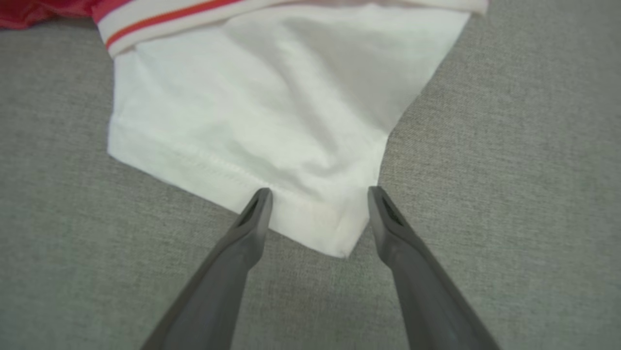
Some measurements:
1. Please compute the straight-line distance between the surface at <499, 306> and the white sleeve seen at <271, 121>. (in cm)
13.5
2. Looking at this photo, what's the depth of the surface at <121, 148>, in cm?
10.3
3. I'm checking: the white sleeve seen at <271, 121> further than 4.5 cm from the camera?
Yes.
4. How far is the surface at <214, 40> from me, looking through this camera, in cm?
10.3
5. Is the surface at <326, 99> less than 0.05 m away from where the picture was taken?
No.
